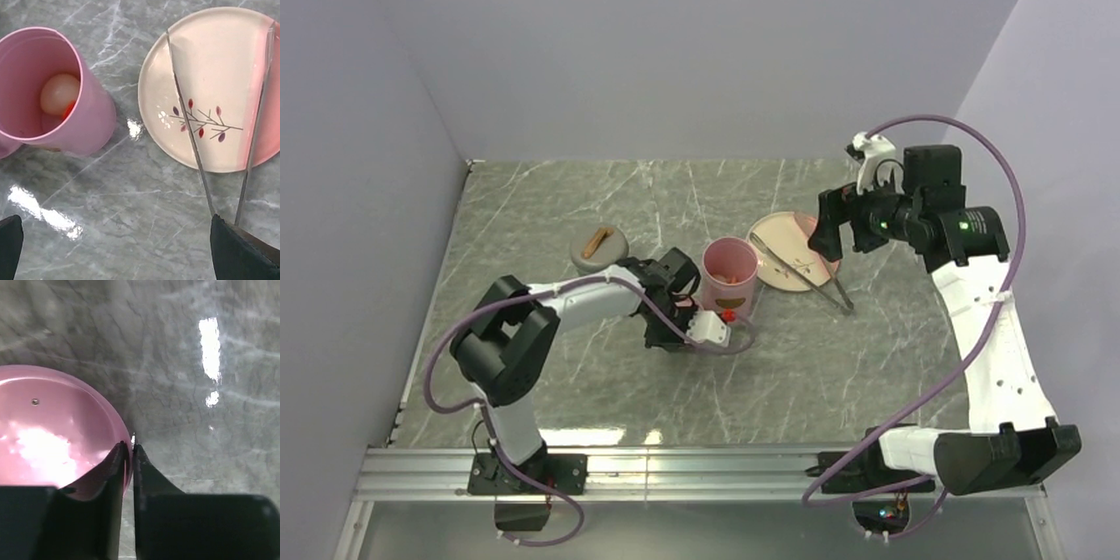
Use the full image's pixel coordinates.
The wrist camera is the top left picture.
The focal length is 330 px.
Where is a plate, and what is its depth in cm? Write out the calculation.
Pixel: (224, 84)
Edges: (222, 172), (226, 7)
Size in pixels = sqrt((226 - 222)^2 + (172 - 7)^2) = 165 px
True size: about 21.0 cm
Depth = focal length * true size / size in pixels = 330 * 21.0 / 165 = 42.0 cm
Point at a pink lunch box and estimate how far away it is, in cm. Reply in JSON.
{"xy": [90, 118], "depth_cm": 33.7}
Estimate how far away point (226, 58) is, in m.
0.42
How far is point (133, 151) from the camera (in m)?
0.44
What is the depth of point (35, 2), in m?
0.47
